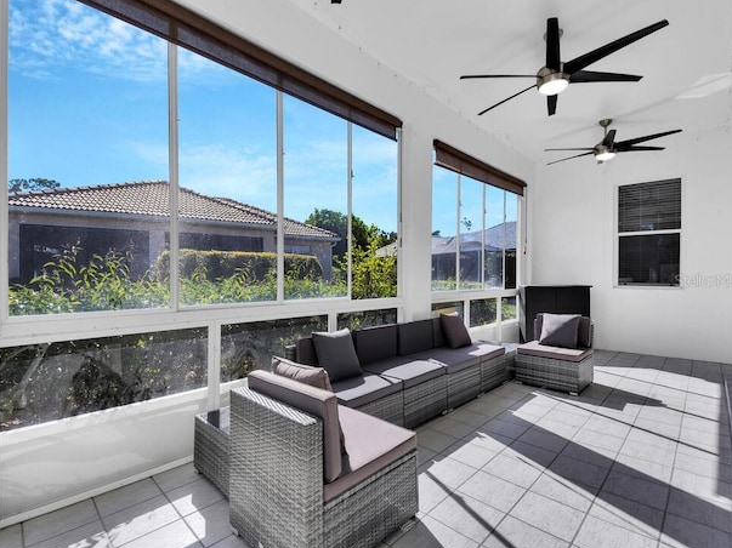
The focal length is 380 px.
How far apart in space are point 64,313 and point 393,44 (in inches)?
144

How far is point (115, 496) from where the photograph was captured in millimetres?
2286

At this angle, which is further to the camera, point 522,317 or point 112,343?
point 522,317

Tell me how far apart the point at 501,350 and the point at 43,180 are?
15.0 feet

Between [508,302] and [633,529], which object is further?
[508,302]

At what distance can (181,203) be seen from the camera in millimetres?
2824

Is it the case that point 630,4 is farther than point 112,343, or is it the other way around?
point 630,4

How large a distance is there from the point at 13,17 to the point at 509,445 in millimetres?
4322

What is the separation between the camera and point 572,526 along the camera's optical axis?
2037 millimetres

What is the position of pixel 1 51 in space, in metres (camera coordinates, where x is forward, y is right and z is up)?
(2.07, -2.02, 1.23)

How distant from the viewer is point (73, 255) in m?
2.36

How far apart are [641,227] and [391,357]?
5321 millimetres

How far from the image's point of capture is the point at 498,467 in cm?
265

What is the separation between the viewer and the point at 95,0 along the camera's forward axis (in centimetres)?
233

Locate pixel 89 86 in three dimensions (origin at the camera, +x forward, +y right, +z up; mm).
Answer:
(2452, -1812, 1226)

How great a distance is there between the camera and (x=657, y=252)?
634 cm

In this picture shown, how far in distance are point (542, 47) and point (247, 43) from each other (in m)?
2.85

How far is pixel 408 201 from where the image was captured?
4617 mm

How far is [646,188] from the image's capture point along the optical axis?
6427 millimetres

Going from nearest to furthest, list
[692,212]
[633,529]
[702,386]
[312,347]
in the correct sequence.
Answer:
[633,529] < [312,347] < [702,386] < [692,212]

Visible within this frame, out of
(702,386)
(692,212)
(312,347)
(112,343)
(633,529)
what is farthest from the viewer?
(692,212)

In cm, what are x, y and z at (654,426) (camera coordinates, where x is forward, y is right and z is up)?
(340, 257, -136)

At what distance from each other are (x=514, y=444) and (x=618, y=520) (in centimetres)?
94
